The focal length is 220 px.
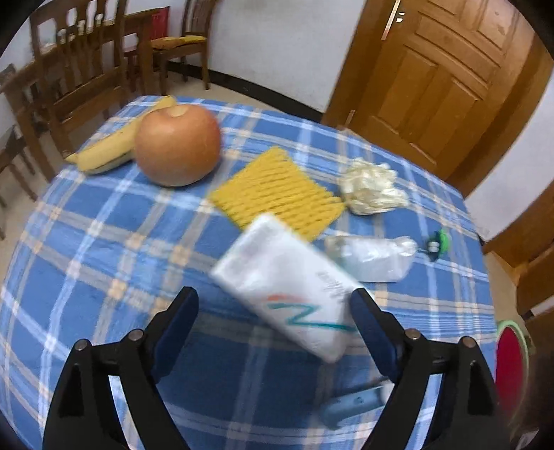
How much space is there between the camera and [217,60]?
128.9cm

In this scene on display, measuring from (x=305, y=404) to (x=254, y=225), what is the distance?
0.115 m

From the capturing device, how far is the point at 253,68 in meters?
1.212

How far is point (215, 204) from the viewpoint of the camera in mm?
162

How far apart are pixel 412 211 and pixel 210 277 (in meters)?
0.218

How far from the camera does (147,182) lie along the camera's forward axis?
16.5cm

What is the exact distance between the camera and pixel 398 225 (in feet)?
0.640

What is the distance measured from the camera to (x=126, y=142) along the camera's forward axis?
0.500 feet

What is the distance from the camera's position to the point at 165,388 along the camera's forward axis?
8.9 cm

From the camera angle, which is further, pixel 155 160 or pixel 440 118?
pixel 440 118

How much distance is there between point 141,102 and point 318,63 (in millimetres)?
1118

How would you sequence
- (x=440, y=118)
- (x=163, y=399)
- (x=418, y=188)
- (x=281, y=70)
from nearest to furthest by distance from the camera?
(x=163, y=399) < (x=418, y=188) < (x=440, y=118) < (x=281, y=70)

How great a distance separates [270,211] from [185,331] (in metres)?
0.099

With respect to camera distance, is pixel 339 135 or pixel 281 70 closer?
pixel 339 135

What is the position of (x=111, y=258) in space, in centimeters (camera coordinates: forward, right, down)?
(12.3, -12.0, 2.4)

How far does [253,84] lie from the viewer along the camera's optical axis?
1309 mm

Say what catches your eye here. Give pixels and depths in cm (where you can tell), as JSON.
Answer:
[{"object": "banana", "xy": [108, 149], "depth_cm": 14.5}, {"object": "wooden door", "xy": [438, 78]}, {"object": "large orange fruit", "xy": [177, 145], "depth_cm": 12.9}, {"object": "crumpled cream wrapper", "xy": [370, 188], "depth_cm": 15.7}, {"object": "white tissue pack", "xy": [289, 291], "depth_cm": 11.3}, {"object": "yellow foam net", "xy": [278, 188]}]

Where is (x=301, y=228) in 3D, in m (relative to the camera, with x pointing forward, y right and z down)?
(0.157, 0.018, 0.002)
